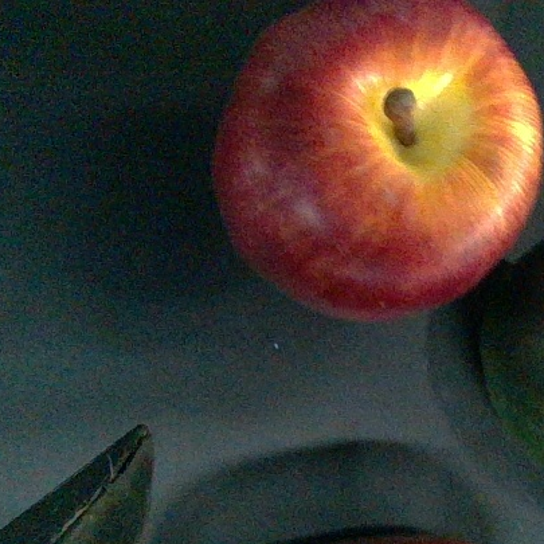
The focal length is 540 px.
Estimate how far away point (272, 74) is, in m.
0.109
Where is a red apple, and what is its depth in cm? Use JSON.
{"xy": [375, 200], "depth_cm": 10.7}
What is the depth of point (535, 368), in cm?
14.9
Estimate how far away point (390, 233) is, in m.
0.108
